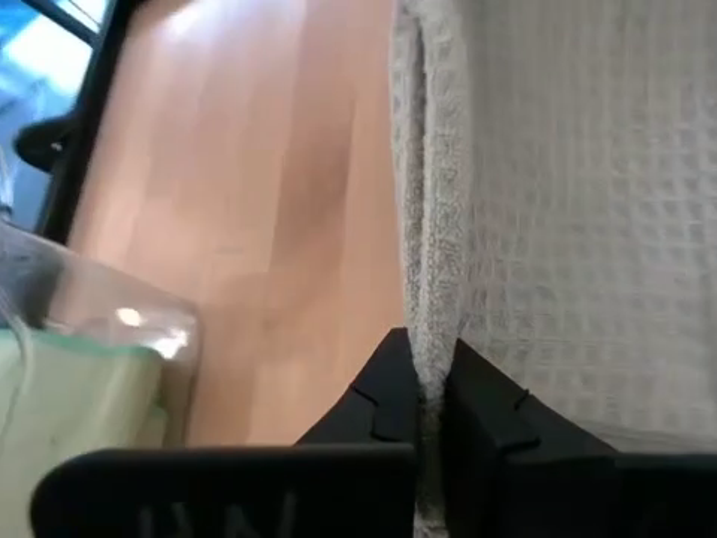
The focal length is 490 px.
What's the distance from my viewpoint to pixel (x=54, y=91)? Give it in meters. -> 3.387 m
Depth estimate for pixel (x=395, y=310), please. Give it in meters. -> 0.201 m
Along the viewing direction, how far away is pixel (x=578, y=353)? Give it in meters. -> 0.145 m
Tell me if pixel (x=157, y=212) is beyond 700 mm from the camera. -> no
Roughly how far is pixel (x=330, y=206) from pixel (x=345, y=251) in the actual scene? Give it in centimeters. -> 2.8 cm
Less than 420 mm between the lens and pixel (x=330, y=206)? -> yes
